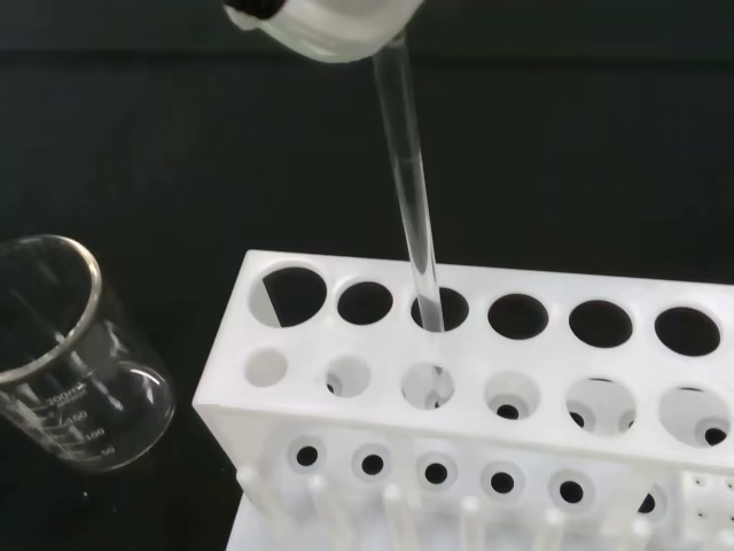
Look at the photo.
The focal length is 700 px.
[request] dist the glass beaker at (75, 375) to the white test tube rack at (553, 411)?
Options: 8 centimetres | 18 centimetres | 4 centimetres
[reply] 18 centimetres
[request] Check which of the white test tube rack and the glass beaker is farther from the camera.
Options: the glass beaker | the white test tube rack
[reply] the glass beaker
